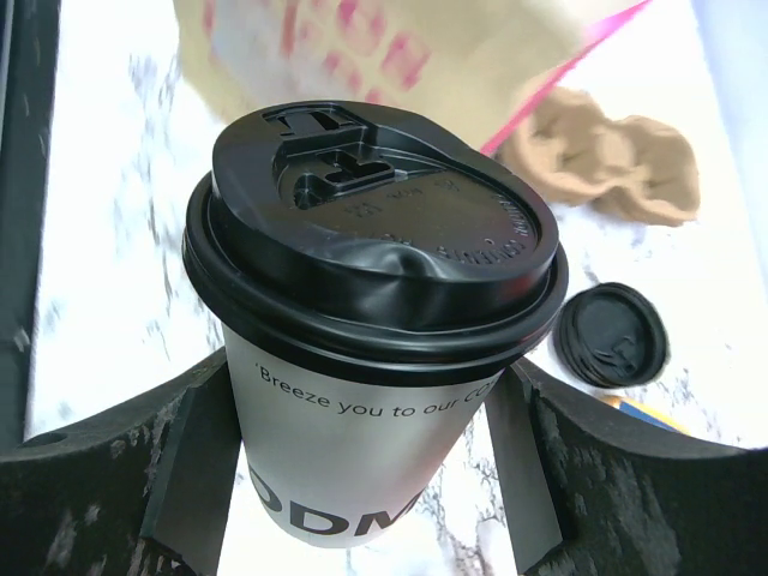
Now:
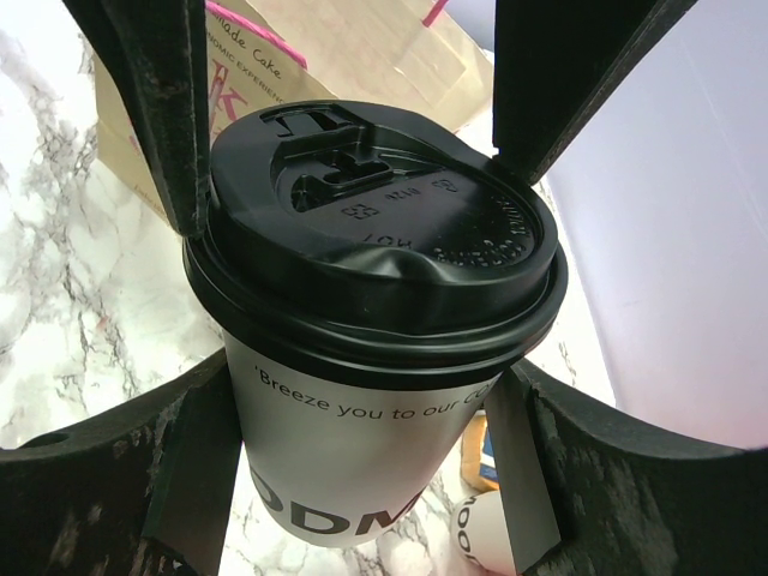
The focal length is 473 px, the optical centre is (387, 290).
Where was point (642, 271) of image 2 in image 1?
out of view
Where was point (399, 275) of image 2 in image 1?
moved
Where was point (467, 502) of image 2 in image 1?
hidden
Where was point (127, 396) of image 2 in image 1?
[211, 349]
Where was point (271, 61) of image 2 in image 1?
out of view
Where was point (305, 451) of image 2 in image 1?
moved
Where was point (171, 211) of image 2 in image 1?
moved
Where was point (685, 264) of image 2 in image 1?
out of view
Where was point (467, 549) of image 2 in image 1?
hidden
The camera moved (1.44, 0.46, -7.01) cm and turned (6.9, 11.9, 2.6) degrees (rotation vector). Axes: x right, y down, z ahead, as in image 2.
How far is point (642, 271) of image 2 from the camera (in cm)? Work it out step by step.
Match in image 1: out of view, so can't triangulate
Depth by eye ≈ 63.8 cm
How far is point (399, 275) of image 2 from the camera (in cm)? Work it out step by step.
Match in image 1: it moved, so can't triangulate
Depth by eye ≈ 7.8 cm
